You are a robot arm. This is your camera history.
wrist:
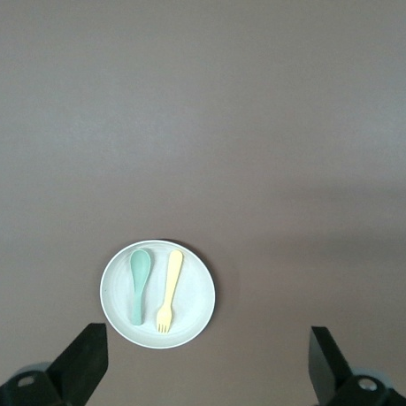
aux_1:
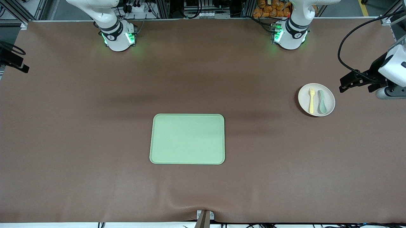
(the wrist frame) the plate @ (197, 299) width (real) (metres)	0.199
